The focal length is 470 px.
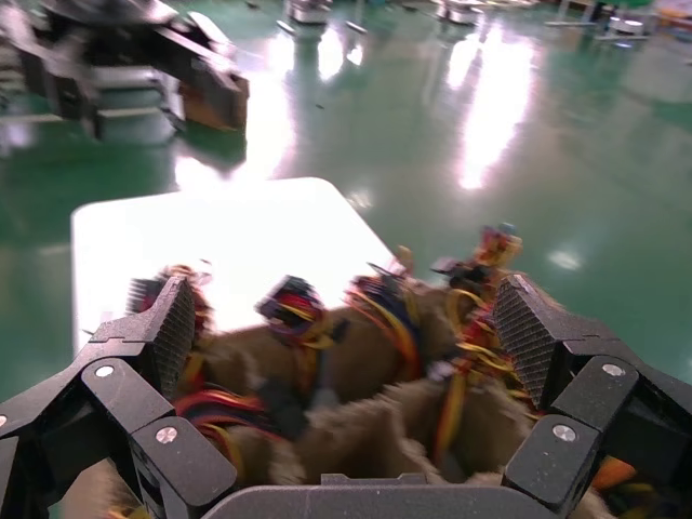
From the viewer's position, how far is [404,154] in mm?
2834

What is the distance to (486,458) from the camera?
1.306 feet

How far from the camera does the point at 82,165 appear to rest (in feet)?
7.13

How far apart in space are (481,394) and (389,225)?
1858 mm

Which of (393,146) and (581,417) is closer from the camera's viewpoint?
(581,417)

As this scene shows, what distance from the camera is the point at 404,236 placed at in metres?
2.18

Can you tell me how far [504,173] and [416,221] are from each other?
0.86 meters

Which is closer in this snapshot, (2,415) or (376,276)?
(2,415)

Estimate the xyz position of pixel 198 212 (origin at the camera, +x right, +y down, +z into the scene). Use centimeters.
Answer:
(-30.5, -9.7, 95.2)

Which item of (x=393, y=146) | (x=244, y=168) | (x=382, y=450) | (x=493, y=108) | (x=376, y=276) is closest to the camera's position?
(x=382, y=450)

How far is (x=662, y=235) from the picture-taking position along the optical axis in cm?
256.2

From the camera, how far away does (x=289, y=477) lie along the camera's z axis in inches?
12.13

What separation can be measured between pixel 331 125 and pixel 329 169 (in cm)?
57.0

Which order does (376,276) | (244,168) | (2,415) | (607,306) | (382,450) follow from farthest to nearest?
(244,168), (607,306), (376,276), (382,450), (2,415)

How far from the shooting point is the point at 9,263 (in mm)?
1588

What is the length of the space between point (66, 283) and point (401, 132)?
2.20m

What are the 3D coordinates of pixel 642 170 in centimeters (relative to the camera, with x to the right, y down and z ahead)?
(188.2, -56.8, 313.8)

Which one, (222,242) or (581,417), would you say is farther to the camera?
(222,242)

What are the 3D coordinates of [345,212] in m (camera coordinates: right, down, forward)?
(-0.003, -0.102, 1.026)

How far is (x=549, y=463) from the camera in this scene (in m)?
0.07

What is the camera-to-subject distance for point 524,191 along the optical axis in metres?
2.70

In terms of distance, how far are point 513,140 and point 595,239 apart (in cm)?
107.1

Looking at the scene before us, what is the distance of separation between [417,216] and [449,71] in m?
2.45
